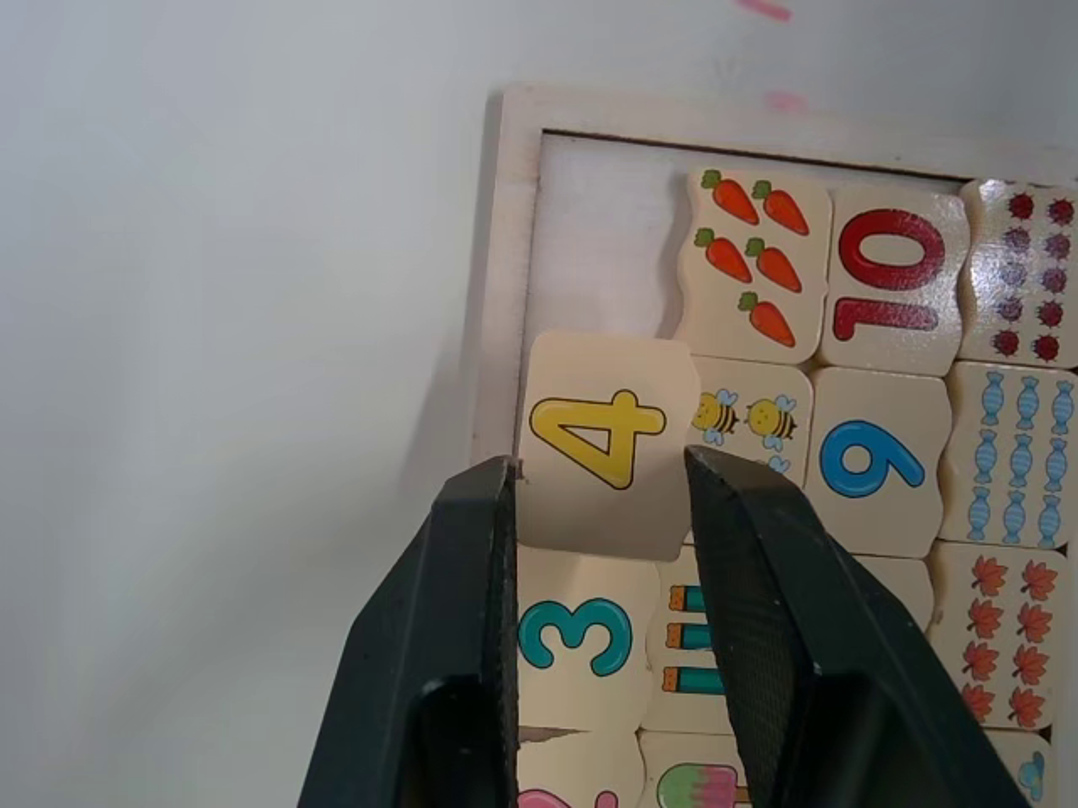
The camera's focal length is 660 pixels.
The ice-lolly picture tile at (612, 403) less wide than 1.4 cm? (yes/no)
No.
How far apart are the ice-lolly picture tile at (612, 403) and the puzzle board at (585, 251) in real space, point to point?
3.8 cm or so.
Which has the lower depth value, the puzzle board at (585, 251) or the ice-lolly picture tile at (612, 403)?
The ice-lolly picture tile, by the look of it.
